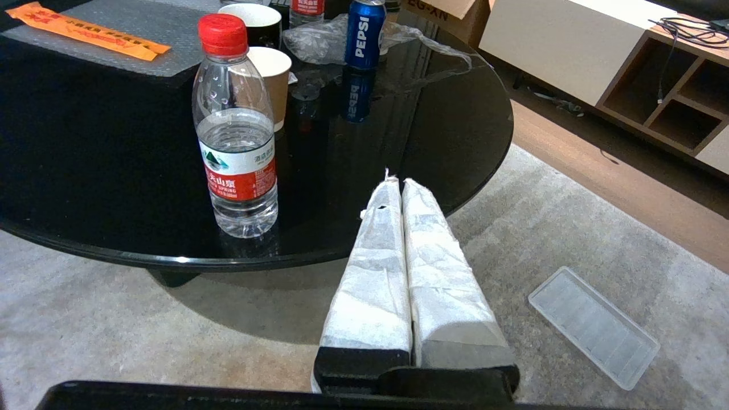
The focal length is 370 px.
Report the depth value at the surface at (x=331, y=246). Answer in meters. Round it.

0.39

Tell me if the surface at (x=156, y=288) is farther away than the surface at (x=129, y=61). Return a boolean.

True

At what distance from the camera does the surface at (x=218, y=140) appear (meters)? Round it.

0.29

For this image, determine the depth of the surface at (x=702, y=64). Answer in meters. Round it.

1.18

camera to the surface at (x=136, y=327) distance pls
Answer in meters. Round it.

0.72

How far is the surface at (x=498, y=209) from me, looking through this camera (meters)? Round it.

1.10

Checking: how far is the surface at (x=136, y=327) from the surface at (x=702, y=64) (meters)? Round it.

1.76

